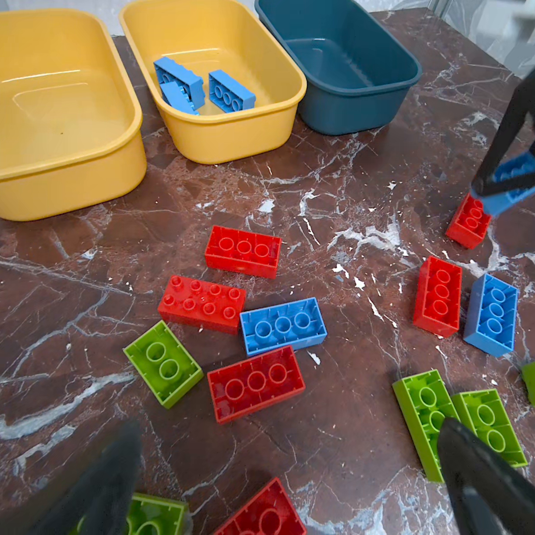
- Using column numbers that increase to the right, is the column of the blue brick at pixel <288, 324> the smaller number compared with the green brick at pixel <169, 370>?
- No
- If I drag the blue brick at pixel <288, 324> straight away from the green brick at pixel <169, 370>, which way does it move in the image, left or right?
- Right
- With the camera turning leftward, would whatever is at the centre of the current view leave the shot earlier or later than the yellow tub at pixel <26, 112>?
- Earlier
